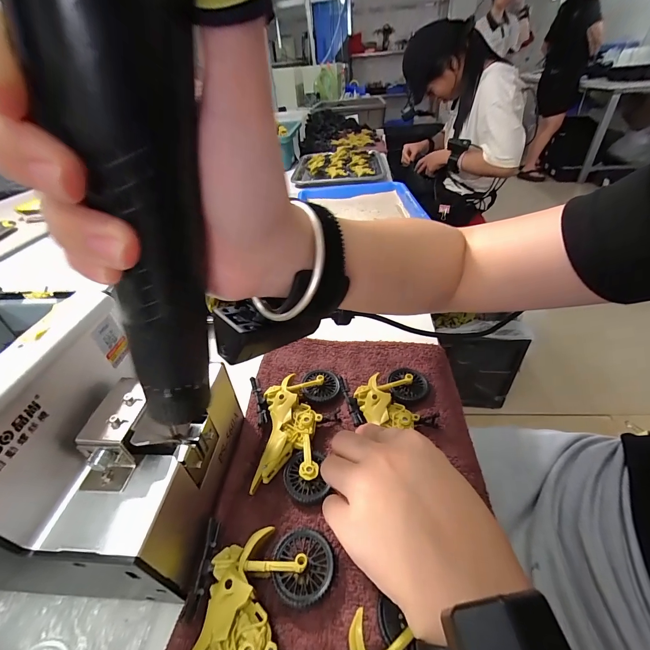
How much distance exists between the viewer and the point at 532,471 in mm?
383

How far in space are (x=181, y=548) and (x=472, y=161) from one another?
4.037ft

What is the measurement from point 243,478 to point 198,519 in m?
0.04

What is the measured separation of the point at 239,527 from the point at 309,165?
100.7 centimetres

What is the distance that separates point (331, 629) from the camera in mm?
176

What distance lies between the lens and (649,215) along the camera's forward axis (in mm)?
203

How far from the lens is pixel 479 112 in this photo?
102.0 centimetres

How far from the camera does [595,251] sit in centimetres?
22.4

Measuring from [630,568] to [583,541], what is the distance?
0.04m

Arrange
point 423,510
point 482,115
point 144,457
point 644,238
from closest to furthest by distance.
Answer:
point 423,510
point 144,457
point 644,238
point 482,115

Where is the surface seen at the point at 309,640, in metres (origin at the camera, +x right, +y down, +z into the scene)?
(-0.008, 0.172, 0.173)

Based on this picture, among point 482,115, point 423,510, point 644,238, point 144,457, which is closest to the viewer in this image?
point 423,510

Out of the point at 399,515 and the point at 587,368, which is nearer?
the point at 399,515

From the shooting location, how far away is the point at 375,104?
1407 mm

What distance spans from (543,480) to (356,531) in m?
0.33

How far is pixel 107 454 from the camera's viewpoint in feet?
0.55

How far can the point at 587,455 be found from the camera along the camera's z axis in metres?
0.37

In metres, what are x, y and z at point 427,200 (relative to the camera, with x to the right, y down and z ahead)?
(0.418, -0.510, 1.302)

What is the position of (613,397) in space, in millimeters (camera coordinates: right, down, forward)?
(979, 246, 1080)

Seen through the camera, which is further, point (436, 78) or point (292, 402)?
point (436, 78)

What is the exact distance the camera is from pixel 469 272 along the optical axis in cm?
27.0

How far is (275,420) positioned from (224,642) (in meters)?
0.13

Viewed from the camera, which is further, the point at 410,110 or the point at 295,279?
the point at 410,110
